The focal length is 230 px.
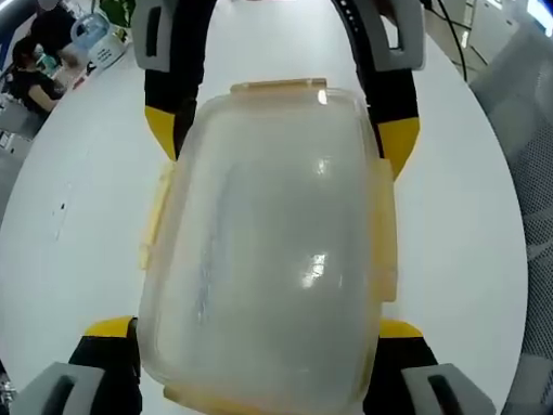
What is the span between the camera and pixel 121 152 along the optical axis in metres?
0.244

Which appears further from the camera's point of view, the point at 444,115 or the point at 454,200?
the point at 444,115

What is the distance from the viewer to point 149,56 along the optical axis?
0.274ft

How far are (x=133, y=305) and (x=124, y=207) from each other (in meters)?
0.105

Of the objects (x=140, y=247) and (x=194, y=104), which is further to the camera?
(x=140, y=247)

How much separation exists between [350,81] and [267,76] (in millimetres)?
98

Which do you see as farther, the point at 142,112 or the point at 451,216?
the point at 142,112

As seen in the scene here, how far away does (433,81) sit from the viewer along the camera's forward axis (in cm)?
20.3

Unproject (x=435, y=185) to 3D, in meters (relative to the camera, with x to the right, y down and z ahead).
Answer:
(0.133, -0.019, 0.157)

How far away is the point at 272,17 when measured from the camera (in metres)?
0.329

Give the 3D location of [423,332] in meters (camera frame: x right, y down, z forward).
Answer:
(0.105, 0.086, 0.118)

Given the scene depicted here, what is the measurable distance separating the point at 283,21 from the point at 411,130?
37.7cm

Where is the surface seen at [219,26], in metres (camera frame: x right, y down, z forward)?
(-0.110, -0.379, 0.356)

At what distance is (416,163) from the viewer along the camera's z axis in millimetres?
168

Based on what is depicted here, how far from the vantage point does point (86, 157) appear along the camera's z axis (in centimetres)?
26.9

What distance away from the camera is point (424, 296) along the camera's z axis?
0.128 metres

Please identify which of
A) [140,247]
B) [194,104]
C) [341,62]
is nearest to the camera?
[194,104]

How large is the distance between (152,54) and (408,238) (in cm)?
19.6

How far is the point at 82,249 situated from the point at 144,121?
0.186m

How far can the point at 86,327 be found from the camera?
0.158 metres

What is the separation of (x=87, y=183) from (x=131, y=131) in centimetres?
10.0

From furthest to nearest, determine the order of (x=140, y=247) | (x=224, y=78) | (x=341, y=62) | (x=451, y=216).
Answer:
(x=224, y=78) → (x=341, y=62) → (x=140, y=247) → (x=451, y=216)

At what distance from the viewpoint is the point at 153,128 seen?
0.118 m
